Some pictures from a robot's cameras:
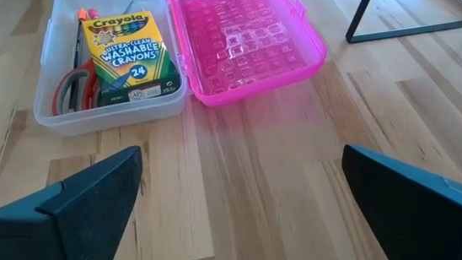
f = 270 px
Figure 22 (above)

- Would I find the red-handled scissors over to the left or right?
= left
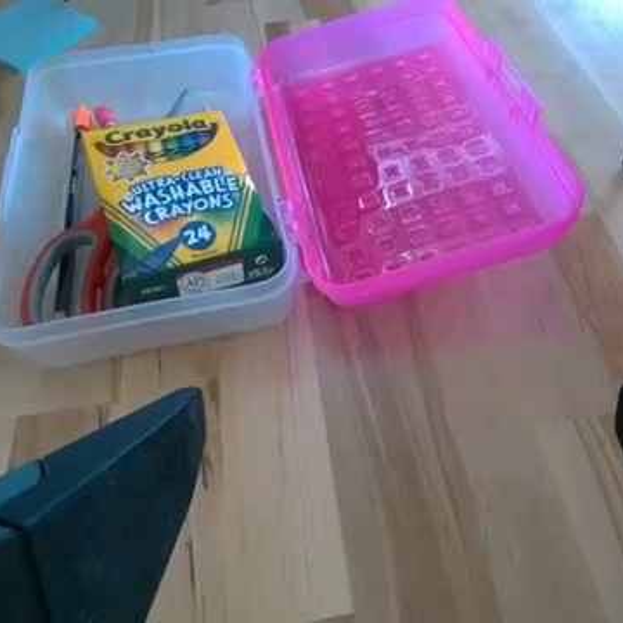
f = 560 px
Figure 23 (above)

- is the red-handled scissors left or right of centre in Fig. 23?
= left
